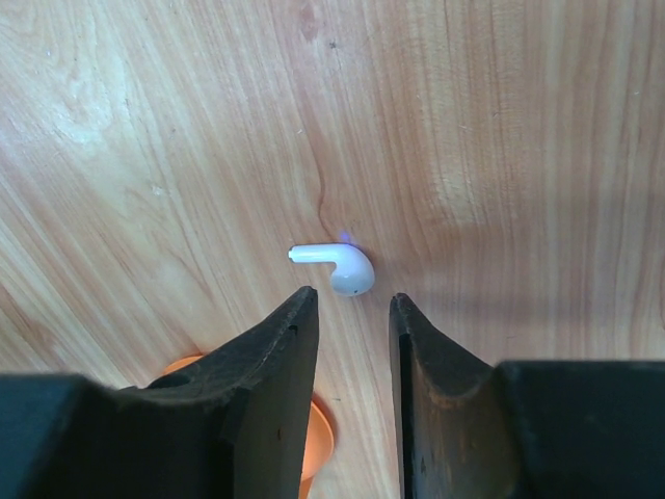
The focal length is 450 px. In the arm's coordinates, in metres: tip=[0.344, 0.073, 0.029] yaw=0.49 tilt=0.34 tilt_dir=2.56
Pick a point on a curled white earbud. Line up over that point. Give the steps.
Curled white earbud: at (353, 270)
Going straight down, the gripper lands at: (358, 281)
Gap right in the image ≈ -0.001 m
Gap up in the image ≈ 0.004 m
Image right, in the arm's axes = (cos(yaw), sin(yaw)) = (cos(0.49), sin(0.49)) = (0.882, 0.471)
Image up, in the arm's axes = (-sin(yaw), cos(yaw)) = (-0.471, 0.882)
Move = gap right × image right + gap up × image up = -0.001 × (0.882, 0.471) + 0.004 × (-0.471, 0.882) = (-0.003, 0.003) m
Target = tip + move = (0.344, 0.073) + (-0.003, 0.003) = (0.341, 0.076) m
Length of the move = √((-0.003)² + 0.003²) = 0.004 m
Lined up before the move (within 0.02 m)? 0.004 < 0.02, so yes
